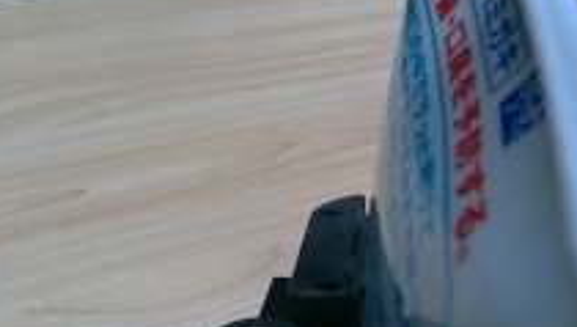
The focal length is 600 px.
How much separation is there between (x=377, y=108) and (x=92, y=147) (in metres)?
0.143

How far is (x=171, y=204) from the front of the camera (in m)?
0.274

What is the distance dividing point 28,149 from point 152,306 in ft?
0.367

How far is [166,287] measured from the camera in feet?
0.799

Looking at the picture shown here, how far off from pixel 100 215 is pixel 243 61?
12.4 cm

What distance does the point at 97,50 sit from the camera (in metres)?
0.356

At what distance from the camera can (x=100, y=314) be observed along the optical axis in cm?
23.5

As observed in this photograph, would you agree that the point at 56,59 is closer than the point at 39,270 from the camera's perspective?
No

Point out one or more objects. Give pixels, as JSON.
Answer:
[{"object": "white sachet", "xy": [523, 199]}]

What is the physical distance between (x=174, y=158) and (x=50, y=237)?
64mm

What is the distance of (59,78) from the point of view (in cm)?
33.9

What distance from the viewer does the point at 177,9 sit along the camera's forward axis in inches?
15.20

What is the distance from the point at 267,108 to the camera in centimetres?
31.9

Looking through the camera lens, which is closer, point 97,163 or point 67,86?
point 97,163

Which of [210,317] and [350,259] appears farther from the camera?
[210,317]

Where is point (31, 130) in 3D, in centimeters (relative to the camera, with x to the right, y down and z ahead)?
(-12.2, -1.5, 31.0)

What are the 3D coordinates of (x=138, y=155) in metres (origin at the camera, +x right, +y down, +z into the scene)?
(-0.069, -0.003, 0.297)

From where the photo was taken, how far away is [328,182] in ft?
0.923
